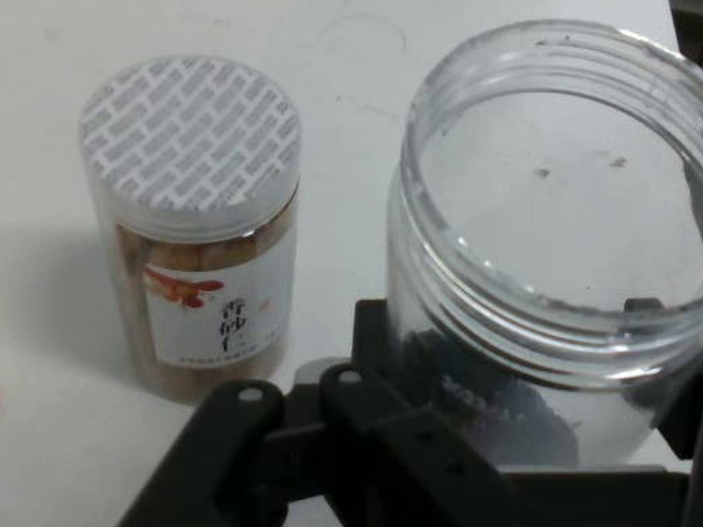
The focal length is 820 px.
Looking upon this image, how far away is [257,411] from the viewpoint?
0.13m

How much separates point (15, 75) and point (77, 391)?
18.4 centimetres

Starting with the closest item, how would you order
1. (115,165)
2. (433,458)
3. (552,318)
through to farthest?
(433,458)
(552,318)
(115,165)

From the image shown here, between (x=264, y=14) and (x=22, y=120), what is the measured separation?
145mm

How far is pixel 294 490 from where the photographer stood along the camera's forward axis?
0.460 feet

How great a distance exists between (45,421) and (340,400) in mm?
211

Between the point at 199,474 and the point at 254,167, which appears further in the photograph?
the point at 254,167

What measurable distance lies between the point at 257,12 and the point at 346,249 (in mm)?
172

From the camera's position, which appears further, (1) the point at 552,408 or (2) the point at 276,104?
(2) the point at 276,104

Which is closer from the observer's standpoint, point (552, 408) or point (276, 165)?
point (552, 408)

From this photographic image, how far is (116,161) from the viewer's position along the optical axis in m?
0.23

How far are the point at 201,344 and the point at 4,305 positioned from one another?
0.10 m

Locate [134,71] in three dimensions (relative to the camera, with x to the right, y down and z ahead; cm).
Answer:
(-6.6, -5.9, 25.5)

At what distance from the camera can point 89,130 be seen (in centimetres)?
23.9

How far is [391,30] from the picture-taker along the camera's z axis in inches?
18.43

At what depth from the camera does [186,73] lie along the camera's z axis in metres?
0.26

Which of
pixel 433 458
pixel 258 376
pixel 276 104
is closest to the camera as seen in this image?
pixel 433 458

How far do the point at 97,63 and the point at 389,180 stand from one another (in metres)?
0.16

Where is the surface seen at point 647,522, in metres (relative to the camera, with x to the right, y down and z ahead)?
(0.039, 0.034, 0.108)

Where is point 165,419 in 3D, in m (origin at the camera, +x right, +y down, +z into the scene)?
(-0.070, 0.059, 0.315)

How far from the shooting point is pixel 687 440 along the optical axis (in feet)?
0.51

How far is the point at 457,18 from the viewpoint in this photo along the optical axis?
0.48 m

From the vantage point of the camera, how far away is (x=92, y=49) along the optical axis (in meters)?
0.43
